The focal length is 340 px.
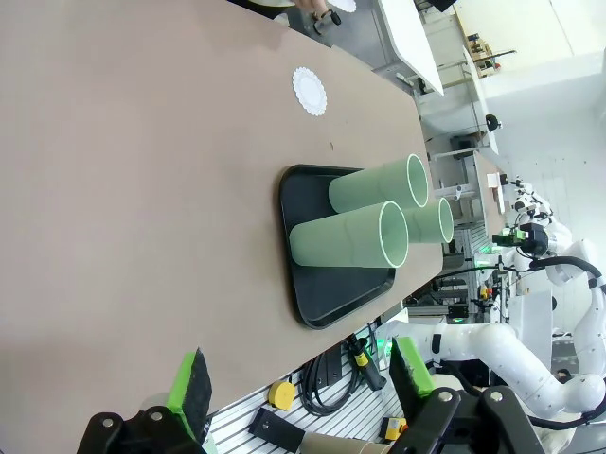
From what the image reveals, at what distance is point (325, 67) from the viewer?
0.656 meters

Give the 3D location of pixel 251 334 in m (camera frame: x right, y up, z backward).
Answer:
(-0.066, -0.140, -0.437)

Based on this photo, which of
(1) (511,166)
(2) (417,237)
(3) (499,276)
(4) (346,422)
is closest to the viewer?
(2) (417,237)

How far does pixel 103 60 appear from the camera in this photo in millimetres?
311

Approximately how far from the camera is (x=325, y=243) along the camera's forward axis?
0.456m

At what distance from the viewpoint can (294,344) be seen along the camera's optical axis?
19.46 inches

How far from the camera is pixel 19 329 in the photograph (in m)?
0.224

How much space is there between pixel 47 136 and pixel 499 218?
292.2 centimetres

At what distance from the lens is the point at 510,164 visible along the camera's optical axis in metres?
4.476

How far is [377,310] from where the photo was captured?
2.269 ft

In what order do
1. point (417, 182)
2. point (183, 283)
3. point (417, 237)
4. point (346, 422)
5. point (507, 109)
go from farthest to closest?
point (507, 109)
point (346, 422)
point (417, 237)
point (417, 182)
point (183, 283)

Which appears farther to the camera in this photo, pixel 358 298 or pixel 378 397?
pixel 378 397

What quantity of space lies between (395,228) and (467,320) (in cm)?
226.0

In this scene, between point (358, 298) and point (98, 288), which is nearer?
point (98, 288)

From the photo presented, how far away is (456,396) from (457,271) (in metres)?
2.533

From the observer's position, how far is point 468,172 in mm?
4003

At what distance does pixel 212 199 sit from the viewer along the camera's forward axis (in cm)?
41.7

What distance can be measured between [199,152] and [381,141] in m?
0.522

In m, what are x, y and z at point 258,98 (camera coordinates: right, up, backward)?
(-0.065, 0.200, -0.499)

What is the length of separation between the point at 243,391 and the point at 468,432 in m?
0.383

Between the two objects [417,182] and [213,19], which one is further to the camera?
[417,182]

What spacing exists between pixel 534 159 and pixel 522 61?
1484mm

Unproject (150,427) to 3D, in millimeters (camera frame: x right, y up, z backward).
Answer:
(-44, -58, -82)
